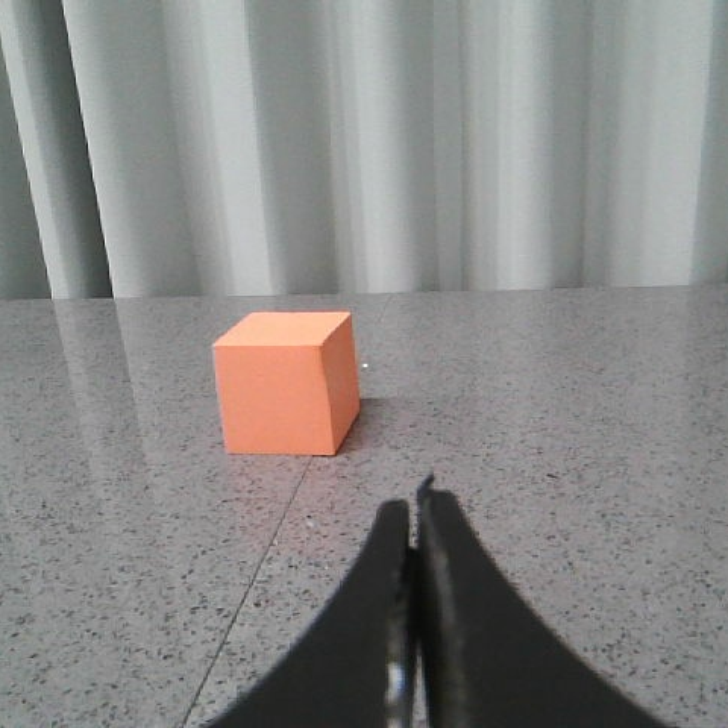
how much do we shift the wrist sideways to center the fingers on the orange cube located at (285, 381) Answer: 0.066 m to the left
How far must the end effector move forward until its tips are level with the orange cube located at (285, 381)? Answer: 0.254 m
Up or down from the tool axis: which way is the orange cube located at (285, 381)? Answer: down
